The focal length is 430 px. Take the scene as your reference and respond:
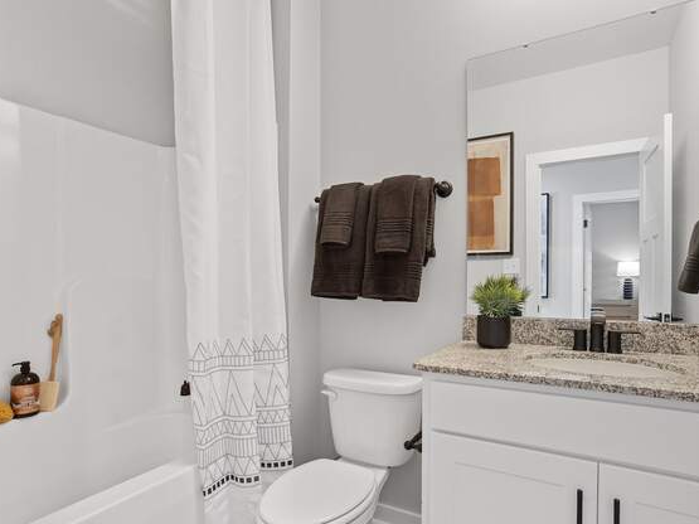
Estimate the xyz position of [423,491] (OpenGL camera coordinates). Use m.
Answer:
(0.22, -0.68, -1.25)

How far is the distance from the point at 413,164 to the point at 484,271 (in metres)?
0.54

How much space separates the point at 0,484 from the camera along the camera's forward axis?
1.29m

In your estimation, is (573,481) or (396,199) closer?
(573,481)

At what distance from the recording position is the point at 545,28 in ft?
5.11

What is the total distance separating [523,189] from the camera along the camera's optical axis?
5.30ft

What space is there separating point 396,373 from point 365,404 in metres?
0.26

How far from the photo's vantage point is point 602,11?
4.82 feet

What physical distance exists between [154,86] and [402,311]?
1.48 m

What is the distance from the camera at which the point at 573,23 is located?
151 cm

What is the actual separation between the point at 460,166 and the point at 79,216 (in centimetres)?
145

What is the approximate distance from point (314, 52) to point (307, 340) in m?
1.37

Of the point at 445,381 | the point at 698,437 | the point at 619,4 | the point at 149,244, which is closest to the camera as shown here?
the point at 698,437

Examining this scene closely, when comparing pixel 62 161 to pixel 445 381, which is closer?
pixel 445 381

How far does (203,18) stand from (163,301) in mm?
1088

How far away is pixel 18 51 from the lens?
148 cm

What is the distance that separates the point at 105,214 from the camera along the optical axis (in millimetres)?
1647

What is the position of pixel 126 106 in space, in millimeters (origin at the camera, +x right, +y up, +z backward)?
(-928, 648, -1803)

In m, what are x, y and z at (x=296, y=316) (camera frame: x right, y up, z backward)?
(-0.24, -0.25, -1.93)

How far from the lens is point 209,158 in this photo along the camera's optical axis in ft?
4.49

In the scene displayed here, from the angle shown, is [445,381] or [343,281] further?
[343,281]

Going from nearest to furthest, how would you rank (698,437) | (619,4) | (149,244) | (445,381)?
(698,437)
(445,381)
(619,4)
(149,244)

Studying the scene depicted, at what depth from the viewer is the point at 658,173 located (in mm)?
1392
